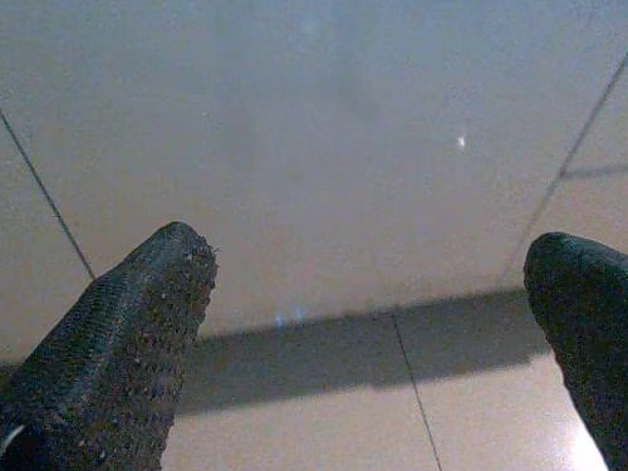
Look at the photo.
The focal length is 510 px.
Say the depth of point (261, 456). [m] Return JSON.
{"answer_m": 0.743}
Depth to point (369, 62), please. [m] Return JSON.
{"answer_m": 0.417}
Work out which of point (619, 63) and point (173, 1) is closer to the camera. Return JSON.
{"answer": "point (173, 1)"}
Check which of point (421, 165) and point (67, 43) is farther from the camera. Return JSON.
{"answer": "point (421, 165)"}
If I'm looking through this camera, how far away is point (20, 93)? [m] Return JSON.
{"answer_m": 0.392}
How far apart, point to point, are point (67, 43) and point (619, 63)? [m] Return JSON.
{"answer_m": 0.483}
